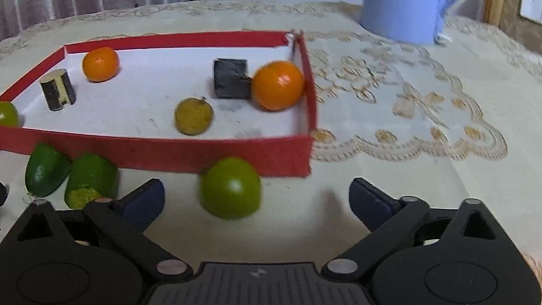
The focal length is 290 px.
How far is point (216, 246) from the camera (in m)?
0.146
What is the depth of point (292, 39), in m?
0.328
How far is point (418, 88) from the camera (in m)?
0.288
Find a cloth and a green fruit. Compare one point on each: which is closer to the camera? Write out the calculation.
Cloth: pixel (474, 113), depth ≈ 24.6 cm
Green fruit: pixel (231, 192), depth ≈ 14.8 cm
Comparison: 14.8 < 24.6
Answer: green fruit
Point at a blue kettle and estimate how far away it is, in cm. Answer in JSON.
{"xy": [408, 2], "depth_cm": 39.8}
